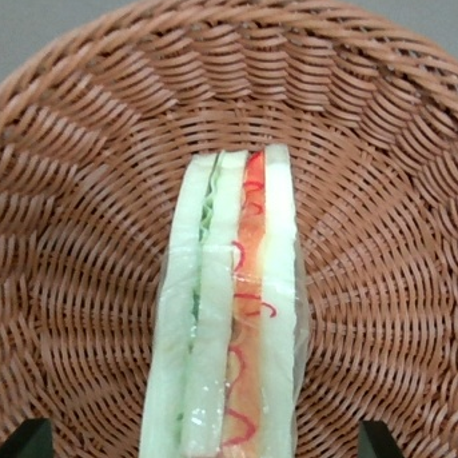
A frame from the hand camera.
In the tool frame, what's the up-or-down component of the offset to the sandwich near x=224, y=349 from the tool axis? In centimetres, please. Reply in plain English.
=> I'd say 2.0 centimetres up.
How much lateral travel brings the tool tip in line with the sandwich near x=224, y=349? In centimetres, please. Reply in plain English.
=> From here, 0.4 centimetres to the right.
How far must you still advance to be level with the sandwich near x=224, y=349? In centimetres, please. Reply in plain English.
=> Something like 1.6 centimetres.
